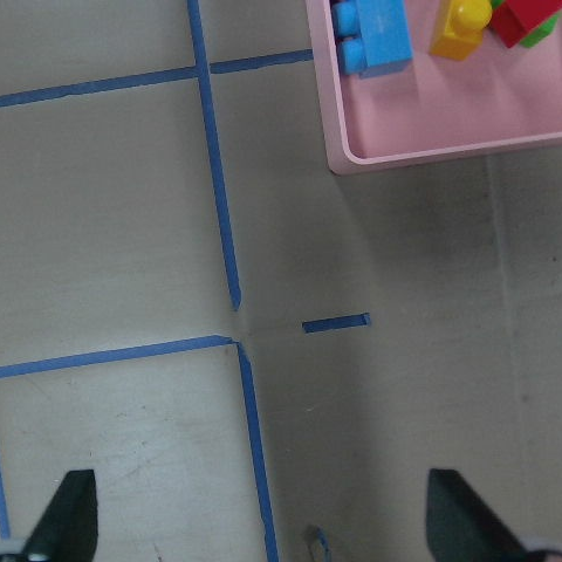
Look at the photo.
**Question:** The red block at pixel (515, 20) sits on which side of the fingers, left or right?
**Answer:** Right.

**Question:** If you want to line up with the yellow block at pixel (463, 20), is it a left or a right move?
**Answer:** Right.

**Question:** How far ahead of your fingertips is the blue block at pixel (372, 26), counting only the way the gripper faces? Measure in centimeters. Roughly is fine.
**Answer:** Roughly 31 cm.

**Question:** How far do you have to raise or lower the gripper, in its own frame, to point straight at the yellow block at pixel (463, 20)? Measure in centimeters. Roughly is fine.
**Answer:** Up 23 cm.

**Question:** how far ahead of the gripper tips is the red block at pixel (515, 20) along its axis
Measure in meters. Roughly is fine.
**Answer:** Roughly 0.29 m.

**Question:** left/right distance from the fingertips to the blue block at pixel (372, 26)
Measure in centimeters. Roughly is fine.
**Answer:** Right 11 cm.

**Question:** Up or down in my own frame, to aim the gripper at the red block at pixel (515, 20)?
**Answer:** Up.

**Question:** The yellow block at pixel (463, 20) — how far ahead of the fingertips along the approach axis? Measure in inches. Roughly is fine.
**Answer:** Roughly 11 in.

